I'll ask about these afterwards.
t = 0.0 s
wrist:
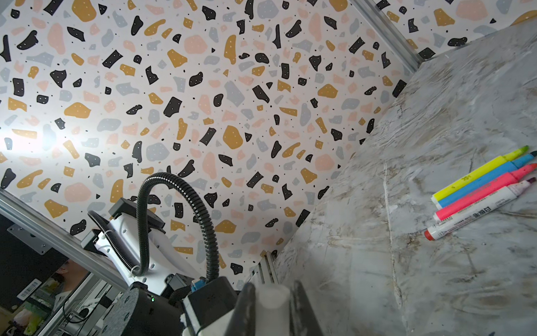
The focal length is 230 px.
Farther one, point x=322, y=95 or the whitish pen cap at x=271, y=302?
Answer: Point x=322, y=95
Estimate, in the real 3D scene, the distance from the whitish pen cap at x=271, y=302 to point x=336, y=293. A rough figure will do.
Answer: 381 millimetres
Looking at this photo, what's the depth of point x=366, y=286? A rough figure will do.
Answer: 367 millimetres
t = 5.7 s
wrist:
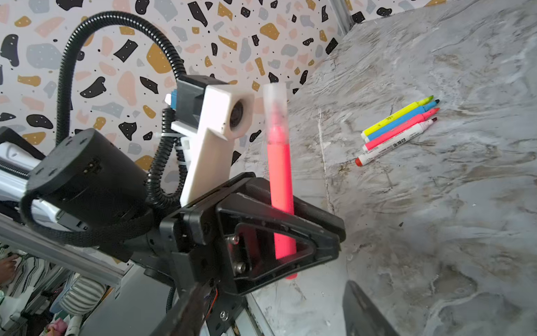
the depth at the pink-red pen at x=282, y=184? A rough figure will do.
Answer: 154 millimetres
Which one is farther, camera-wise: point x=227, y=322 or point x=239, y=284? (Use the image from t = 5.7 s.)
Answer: Point x=227, y=322
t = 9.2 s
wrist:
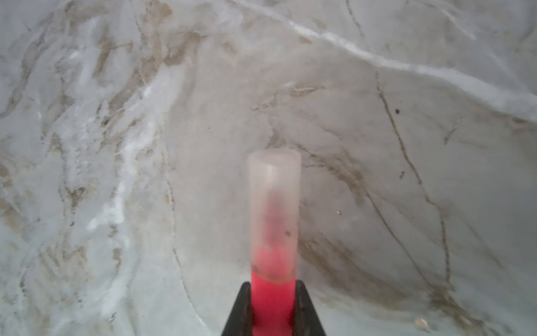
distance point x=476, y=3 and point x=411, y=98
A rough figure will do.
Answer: 57 millimetres
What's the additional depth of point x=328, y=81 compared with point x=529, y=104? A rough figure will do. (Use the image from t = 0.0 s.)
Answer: 387 millimetres
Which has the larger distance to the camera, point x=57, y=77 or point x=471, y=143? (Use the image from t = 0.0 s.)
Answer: Point x=57, y=77
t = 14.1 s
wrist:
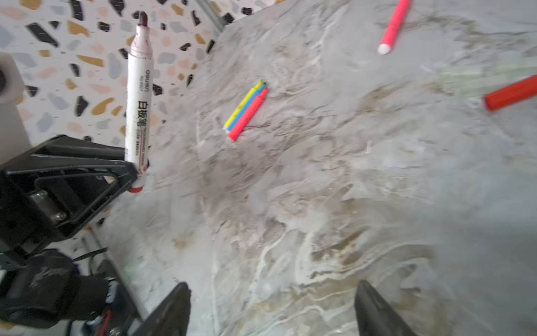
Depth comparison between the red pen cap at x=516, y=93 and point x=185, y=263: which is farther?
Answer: Point x=185, y=263
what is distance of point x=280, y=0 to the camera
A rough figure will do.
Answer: 664 millimetres
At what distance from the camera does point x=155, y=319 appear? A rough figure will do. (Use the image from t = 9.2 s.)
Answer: 132 millimetres
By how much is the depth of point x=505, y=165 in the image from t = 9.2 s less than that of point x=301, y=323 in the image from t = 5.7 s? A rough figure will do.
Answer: 191 millimetres
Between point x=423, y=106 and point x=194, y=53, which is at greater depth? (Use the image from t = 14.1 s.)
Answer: Point x=194, y=53
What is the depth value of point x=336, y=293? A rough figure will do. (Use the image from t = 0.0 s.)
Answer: 407 millimetres
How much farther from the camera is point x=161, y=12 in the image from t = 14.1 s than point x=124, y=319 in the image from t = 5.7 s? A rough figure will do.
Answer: 182 millimetres
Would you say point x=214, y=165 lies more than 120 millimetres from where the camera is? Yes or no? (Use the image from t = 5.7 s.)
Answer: Yes
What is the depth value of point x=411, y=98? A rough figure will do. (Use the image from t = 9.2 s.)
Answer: 117 millimetres
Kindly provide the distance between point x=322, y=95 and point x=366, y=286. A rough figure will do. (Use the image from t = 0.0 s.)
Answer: 517 millimetres
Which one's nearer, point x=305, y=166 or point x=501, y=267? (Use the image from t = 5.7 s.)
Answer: Point x=501, y=267
